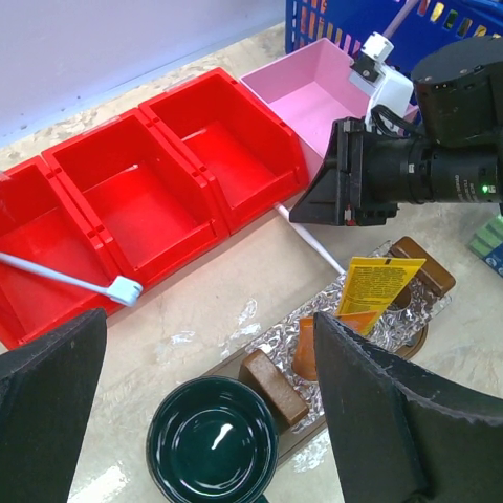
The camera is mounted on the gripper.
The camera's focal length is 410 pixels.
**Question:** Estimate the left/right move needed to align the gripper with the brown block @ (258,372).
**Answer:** 1.1 inches to the right

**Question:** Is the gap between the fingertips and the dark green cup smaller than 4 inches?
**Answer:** No

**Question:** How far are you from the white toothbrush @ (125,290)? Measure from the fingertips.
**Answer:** 9.7 inches

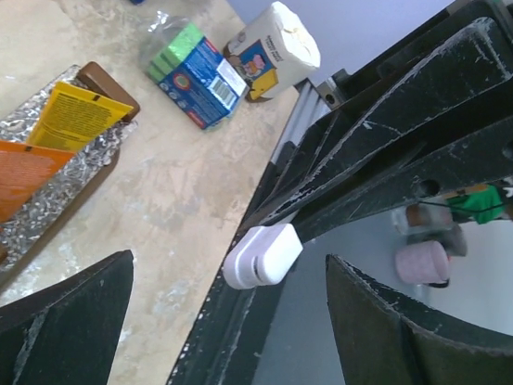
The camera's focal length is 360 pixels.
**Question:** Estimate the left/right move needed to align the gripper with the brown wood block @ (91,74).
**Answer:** 5.0 inches to the left

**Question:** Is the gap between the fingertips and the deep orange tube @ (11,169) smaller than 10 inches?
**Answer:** Yes

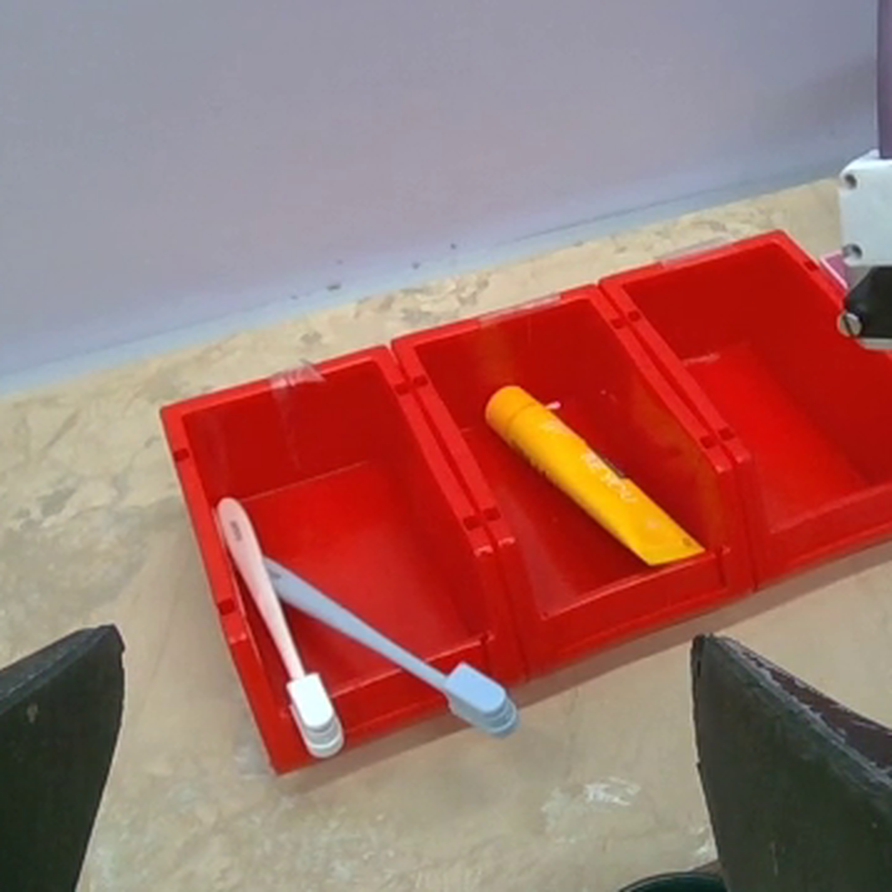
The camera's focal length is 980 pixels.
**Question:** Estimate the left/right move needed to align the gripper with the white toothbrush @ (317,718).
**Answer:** 1.8 inches to the left

